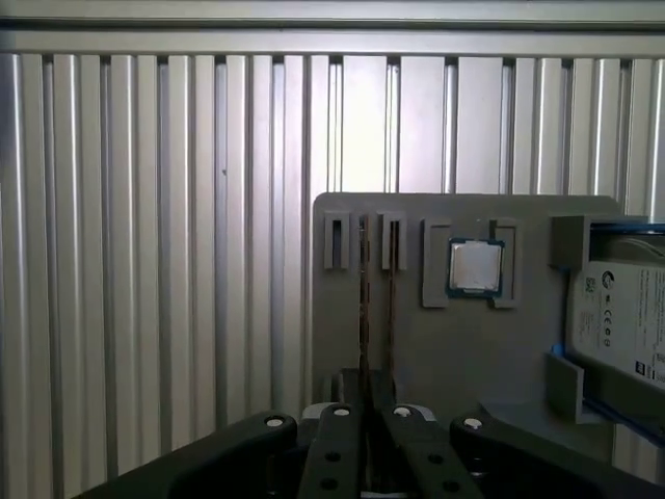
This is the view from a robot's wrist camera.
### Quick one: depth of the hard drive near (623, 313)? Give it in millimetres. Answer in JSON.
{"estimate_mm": 220}

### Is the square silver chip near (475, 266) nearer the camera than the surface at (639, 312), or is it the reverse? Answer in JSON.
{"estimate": "surface at (639, 312)"}

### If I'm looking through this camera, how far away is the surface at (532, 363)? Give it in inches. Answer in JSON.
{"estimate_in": 11}

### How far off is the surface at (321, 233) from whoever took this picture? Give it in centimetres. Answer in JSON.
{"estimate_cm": 28}

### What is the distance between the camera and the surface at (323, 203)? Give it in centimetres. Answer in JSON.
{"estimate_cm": 28}

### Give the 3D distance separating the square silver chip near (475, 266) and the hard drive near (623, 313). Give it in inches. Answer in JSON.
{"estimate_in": 3}

